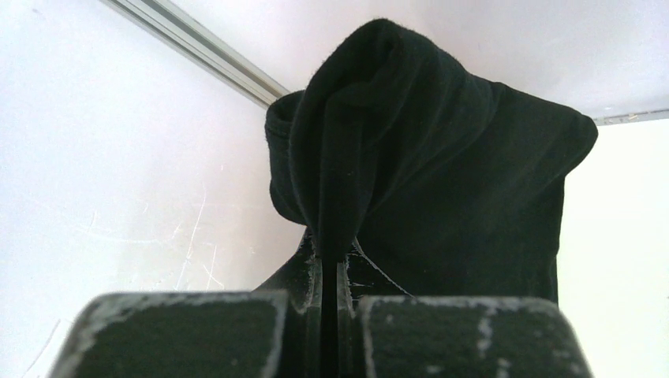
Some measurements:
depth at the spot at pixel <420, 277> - 18 centimetres
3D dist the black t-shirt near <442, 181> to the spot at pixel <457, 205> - 2 centimetres
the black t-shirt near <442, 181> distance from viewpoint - 19 centimetres
